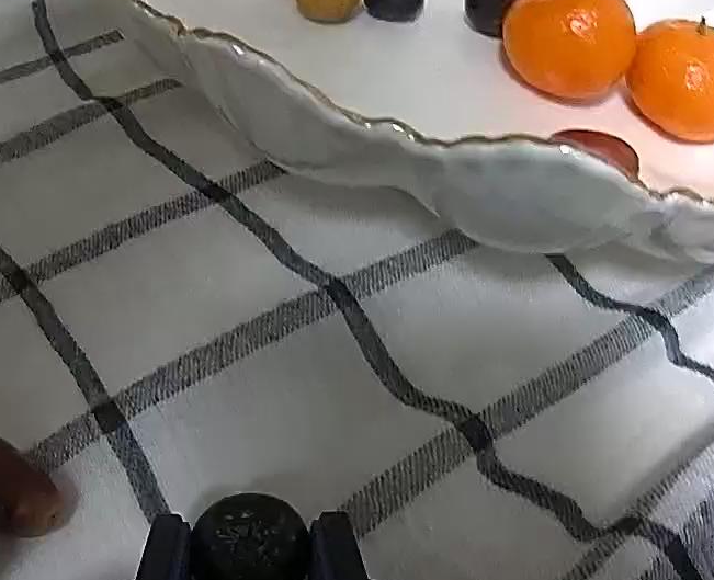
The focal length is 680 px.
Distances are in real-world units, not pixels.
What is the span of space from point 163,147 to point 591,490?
156mm

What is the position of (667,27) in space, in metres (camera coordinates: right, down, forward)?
(0.110, -0.091, 0.204)

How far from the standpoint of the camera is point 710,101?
0.20 meters

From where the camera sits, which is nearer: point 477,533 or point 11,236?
point 477,533

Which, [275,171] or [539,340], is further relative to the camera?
[275,171]

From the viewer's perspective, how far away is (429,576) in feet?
0.43

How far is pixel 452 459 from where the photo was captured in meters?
0.14

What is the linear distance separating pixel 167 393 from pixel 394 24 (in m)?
0.16

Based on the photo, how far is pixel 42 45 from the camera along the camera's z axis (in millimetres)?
233

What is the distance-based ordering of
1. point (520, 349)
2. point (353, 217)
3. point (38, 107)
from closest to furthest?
point (520, 349) → point (353, 217) → point (38, 107)

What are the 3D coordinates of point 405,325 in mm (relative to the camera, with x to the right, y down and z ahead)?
(12, 9, 167)

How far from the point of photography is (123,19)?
0.15 m

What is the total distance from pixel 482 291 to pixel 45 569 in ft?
0.41

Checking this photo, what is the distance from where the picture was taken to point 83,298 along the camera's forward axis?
16.5 centimetres

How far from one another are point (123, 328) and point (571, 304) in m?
0.12

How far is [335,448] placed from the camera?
0.475ft

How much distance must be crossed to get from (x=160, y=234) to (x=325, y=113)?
0.255ft

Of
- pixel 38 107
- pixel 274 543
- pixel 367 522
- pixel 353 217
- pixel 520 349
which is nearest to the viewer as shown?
pixel 274 543

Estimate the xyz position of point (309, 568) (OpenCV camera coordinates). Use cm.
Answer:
(-0.7, 5.0, 11.4)

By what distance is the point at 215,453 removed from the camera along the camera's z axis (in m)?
0.14

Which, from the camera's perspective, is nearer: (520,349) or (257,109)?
(257,109)

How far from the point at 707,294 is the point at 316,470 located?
124 millimetres

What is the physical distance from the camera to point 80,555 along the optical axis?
0.12 metres
